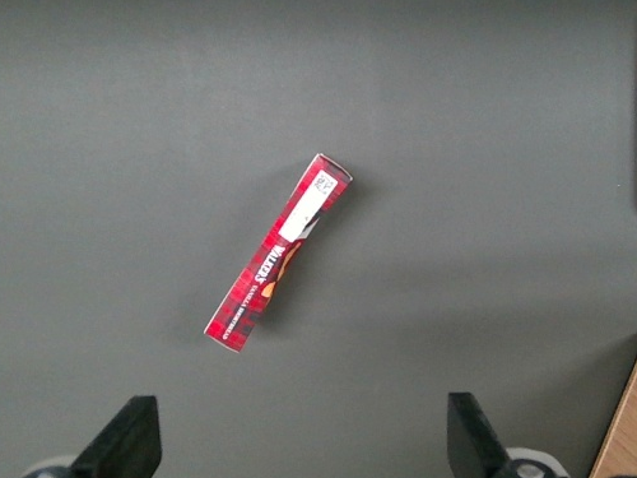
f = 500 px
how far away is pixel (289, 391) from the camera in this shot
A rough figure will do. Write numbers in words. Sixty centimetres.
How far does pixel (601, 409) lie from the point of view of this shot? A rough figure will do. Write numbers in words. Fifty-nine centimetres.
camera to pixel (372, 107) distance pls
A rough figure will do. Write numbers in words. Fifty-four centimetres.
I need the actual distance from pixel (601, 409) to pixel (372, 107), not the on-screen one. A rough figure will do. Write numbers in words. Forty-six centimetres.
